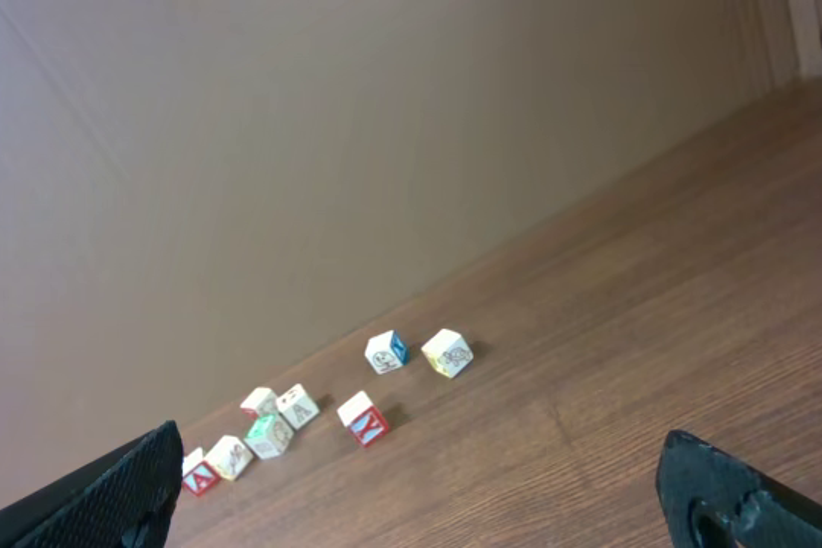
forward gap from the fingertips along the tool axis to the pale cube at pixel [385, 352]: 36 cm
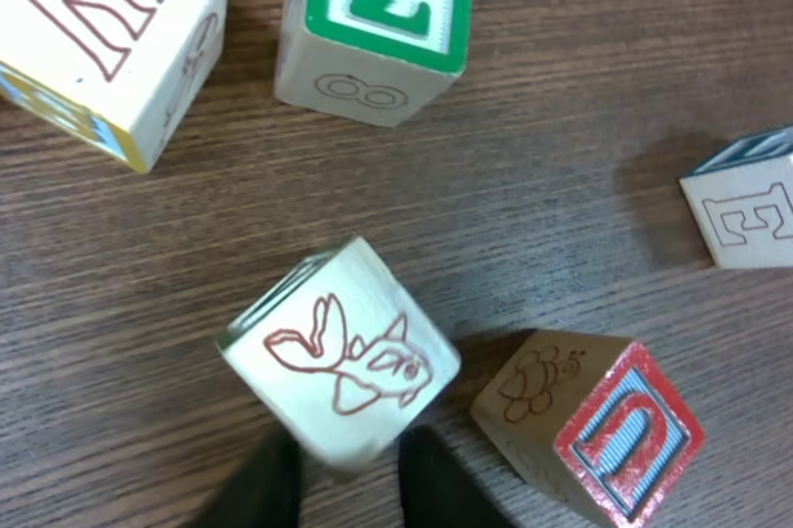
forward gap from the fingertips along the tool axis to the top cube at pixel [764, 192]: 6 cm
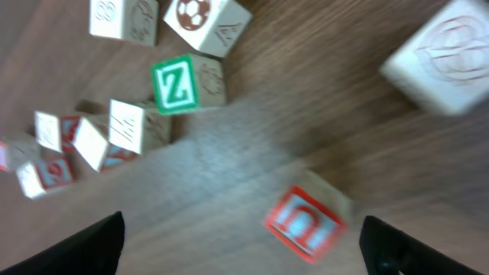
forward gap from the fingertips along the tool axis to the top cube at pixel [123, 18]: 10 cm
